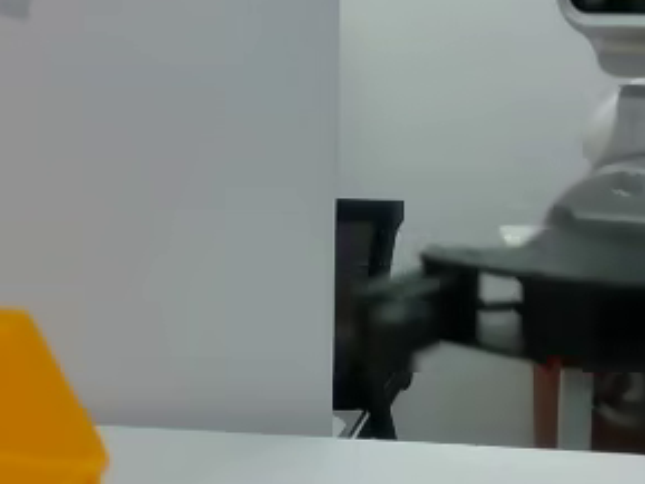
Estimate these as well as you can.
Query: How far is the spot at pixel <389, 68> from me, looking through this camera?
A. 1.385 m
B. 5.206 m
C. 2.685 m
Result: C
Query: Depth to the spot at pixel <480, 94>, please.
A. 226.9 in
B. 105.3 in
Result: B
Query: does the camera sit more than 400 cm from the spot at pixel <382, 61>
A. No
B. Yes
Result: A
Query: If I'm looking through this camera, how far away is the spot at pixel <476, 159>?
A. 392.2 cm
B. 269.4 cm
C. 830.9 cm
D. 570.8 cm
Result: B
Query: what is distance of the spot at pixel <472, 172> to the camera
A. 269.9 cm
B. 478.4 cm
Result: A
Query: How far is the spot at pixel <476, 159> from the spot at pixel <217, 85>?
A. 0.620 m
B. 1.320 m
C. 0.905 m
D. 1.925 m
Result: D
